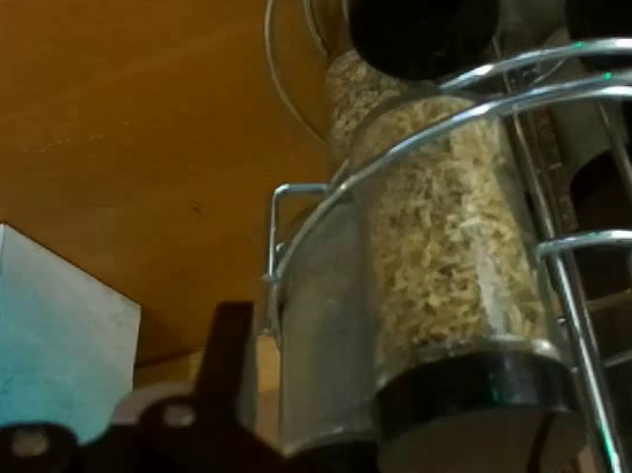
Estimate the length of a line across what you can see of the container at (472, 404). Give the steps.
True size ≈ 3.6 cm
Edges: (378, 331), (543, 291)
Apparent size = √((543 − 378)² + (331 − 291)²) = 170 px
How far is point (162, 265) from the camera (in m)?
0.502
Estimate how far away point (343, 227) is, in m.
0.214
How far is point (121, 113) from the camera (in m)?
0.406
